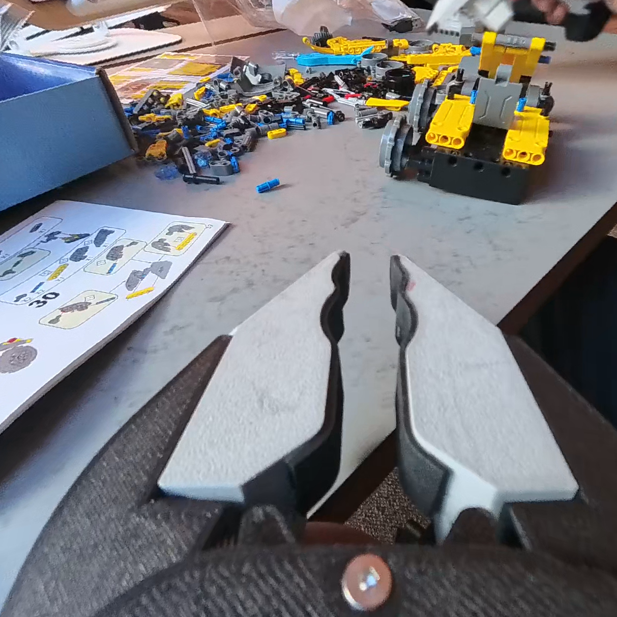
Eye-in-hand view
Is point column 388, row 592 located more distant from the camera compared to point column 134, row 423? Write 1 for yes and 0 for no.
0
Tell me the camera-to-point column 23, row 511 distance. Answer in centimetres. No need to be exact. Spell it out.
Fifteen centimetres
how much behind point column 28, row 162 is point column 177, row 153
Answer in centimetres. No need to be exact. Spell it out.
Five centimetres
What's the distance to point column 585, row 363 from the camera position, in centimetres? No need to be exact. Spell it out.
Thirty centimetres
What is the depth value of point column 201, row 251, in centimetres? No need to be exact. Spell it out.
Twenty-four centimetres
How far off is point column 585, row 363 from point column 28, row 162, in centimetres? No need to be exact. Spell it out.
Forty-two centimetres
